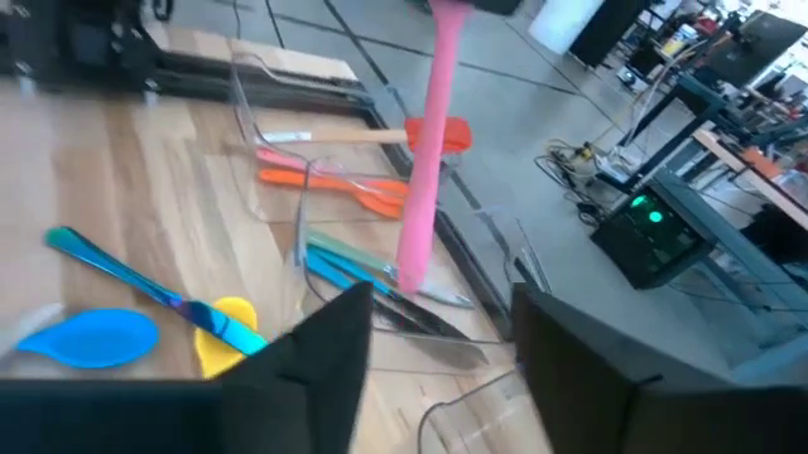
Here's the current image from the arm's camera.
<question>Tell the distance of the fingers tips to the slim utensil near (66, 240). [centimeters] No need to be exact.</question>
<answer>The slim utensil near (66, 240) lies roughly 35 cm from the fingertips.</answer>
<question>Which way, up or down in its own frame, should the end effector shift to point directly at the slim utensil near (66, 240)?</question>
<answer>In the gripper's own frame, pointing straight at the slim utensil near (66, 240) requires the gripper to move down.</answer>
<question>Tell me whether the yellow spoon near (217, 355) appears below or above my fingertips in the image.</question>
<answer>In the image, the yellow spoon near (217, 355) is below the fingertips.</answer>
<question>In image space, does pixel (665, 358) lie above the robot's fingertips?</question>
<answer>No.</answer>
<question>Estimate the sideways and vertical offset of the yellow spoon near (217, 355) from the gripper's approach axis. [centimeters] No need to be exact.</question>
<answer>The alignment correction needed for the yellow spoon near (217, 355) in the gripper frame is 16 cm to the left and 15 cm down.</answer>
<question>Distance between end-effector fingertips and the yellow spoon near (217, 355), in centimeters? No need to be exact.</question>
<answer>The yellow spoon near (217, 355) sits 27 cm from the gripper's fingertips.</answer>
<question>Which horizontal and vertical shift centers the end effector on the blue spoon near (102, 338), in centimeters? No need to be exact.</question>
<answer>In the wrist camera view, aligning the jaws with the blue spoon near (102, 338) takes a move of 22 cm to the left and 12 cm down.</answer>
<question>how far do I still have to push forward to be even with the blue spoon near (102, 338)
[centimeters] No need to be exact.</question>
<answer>The approach depth from the fingertips to the blue spoon near (102, 338) is about 15 cm.</answer>
